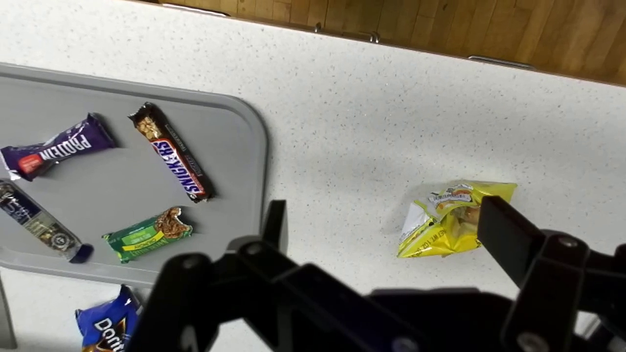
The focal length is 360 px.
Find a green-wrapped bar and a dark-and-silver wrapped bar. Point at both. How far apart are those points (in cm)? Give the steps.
Green-wrapped bar: pixel (142, 239), depth ≈ 48.0 cm
Dark-and-silver wrapped bar: pixel (41, 222), depth ≈ 49.0 cm
Difference in the image plane ≈ 14.5 cm
Depth difference = 49.0 − 48.0 = 1.0 cm
Distance = √(difference in the image plane² + depth difference²) = √(14.5² + 1.0²) = 14.5 cm
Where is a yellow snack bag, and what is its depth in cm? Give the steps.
Pixel: (440, 239)
Opposite edges: (455, 184), (458, 253)
Span in pixels = √((458 − 455)² + (253 − 184)²) = 69 px
True span ≈ 8.2 cm
Depth = focal length × true span / span in pixels = 360 × 8.2 / 69 = 42.8 cm
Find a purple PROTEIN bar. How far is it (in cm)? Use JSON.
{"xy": [59, 147], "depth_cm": 42.6}
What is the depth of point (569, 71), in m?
1.21
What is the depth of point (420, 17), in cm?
116.3
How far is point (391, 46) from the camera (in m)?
0.39
